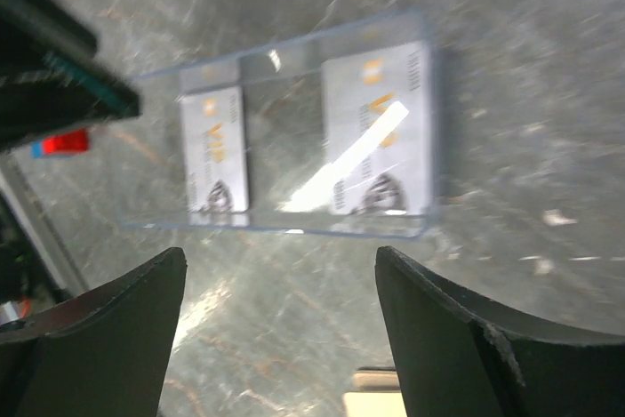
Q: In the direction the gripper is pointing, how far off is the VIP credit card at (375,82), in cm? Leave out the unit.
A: 9.6
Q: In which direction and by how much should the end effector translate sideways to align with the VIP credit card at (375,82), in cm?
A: 4.9 right
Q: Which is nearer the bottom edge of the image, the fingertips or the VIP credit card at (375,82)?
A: the fingertips
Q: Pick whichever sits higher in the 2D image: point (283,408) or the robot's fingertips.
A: the robot's fingertips
